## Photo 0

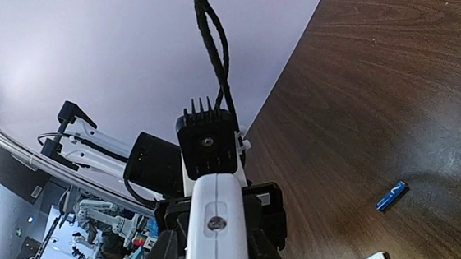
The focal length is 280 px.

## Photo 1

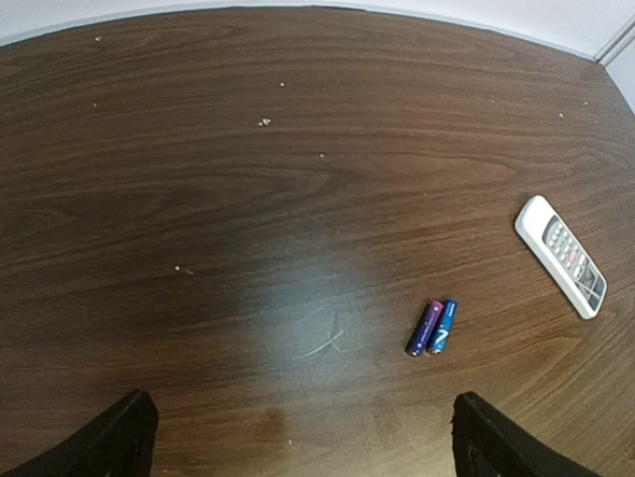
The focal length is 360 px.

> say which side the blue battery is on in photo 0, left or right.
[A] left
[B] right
B
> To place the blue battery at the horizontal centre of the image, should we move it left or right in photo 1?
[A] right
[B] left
B
